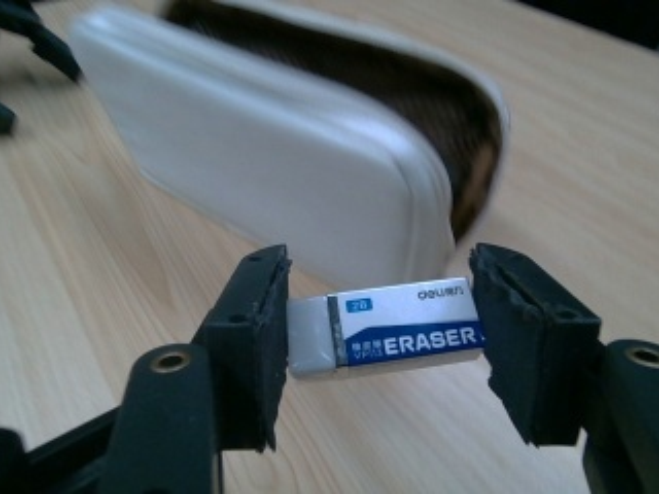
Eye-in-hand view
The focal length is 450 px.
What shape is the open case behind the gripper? Long with rounded corners
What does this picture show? A black gripper holds a small item in a printed sleeve above a light wooden surface, with an open pale case behind it.
what's the real distance the eraser at pixel [388, 328] to the spot at [546, 260] About 19.2 centimeters.
Given the spot at [1, 295] and the spot at [398, 402], return the one closer to the camera. The spot at [398, 402].
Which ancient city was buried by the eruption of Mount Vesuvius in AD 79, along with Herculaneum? The city of Pompeii was buried by the eruption.
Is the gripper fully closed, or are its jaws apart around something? Apart, gripping an object
what is distance of the eraser at pixel [388, 328] to the camera About 8.3 centimeters.
